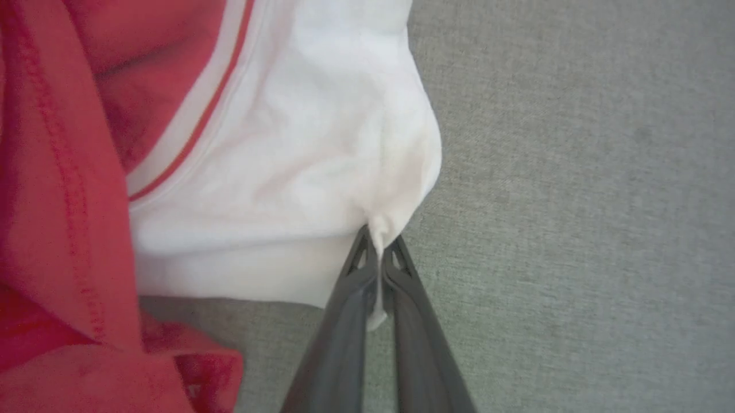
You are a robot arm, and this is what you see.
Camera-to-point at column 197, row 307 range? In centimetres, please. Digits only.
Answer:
10.7
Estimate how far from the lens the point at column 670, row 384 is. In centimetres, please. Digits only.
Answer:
11.7
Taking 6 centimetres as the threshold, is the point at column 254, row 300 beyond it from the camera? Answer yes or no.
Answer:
yes
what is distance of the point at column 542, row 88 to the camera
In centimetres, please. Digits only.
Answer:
12.3
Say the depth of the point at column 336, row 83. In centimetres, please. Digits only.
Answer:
11.1
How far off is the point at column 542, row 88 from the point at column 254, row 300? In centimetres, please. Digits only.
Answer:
15.0
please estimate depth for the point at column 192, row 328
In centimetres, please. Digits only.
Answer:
10.5
